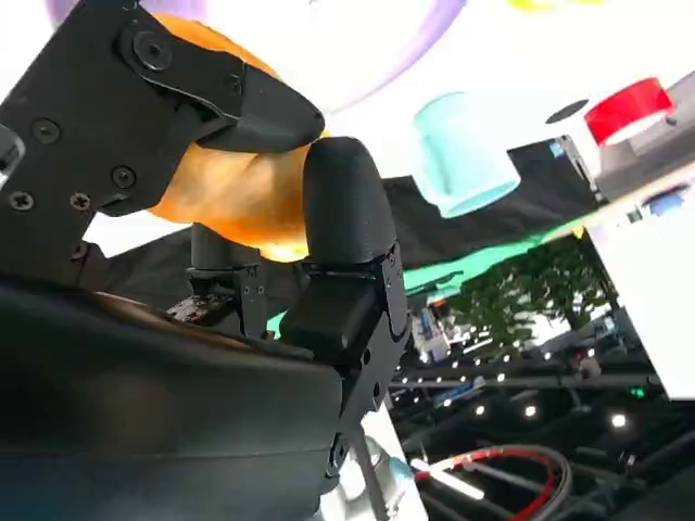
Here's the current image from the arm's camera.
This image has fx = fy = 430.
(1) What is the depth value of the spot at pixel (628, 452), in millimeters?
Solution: 3935 millimeters
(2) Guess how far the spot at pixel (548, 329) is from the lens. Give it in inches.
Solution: 173.3 inches
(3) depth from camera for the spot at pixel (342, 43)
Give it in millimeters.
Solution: 253 millimeters
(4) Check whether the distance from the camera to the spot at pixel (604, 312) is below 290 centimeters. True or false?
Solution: False
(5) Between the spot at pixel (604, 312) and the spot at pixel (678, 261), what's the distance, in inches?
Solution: 89.9 inches
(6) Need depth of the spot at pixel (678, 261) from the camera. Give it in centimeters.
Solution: 202.9 centimeters
